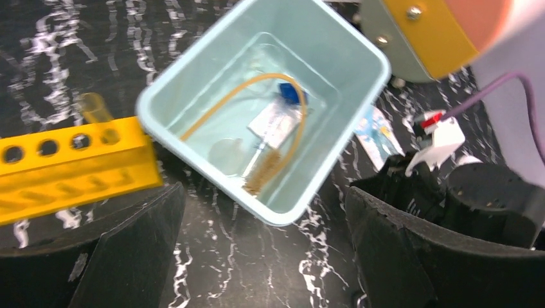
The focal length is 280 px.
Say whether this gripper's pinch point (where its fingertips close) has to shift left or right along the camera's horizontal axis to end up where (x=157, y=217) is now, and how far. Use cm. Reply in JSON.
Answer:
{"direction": "left", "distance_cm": 4.3}

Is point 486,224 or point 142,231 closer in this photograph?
point 142,231

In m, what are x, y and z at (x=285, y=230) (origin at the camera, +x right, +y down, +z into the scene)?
(0.028, 0.118, 0.444)

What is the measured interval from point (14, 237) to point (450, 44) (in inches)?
26.41

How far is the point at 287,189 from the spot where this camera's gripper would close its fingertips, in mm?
242

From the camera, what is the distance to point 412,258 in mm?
81

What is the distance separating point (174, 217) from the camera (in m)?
0.14

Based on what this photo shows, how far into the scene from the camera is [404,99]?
57.6cm

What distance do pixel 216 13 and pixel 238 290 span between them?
468mm

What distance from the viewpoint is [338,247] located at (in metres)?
0.46

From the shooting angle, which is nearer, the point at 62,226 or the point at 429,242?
the point at 429,242

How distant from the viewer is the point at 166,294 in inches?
14.88

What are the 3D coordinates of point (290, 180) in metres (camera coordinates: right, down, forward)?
(0.033, 0.035, 0.412)

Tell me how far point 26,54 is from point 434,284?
54.1 centimetres

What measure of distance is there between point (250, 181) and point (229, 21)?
22.6 cm

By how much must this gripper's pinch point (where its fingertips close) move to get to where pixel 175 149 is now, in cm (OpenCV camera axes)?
(-9.1, -2.5, 13.3)

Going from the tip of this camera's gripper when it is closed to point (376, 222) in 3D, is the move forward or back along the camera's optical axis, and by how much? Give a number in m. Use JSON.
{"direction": "back", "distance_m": 0.042}

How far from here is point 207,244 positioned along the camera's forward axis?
407 mm

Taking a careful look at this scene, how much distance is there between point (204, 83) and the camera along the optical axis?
1.325ft

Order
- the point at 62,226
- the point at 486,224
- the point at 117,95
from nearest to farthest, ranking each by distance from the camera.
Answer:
the point at 486,224, the point at 62,226, the point at 117,95

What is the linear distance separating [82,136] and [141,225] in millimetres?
358

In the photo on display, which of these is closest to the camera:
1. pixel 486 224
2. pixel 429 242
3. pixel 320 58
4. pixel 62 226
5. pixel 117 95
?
pixel 429 242

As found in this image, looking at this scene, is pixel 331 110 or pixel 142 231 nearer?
pixel 142 231

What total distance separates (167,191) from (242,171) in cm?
31.0

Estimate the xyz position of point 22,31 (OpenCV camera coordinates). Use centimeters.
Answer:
(-35.9, -18.3, 40.2)

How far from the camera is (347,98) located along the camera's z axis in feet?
1.49

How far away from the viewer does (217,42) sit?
342 millimetres
